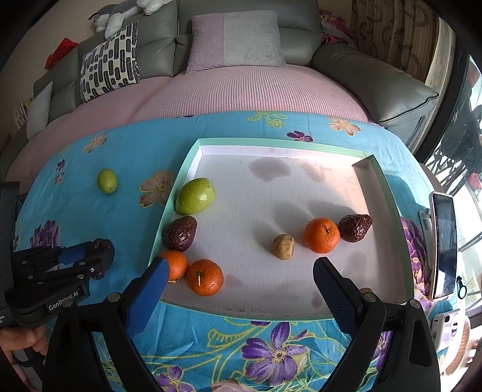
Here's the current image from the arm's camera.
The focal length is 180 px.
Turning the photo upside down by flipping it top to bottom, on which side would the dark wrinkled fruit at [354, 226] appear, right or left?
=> right
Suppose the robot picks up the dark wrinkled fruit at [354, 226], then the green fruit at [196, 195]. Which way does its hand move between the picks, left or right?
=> left
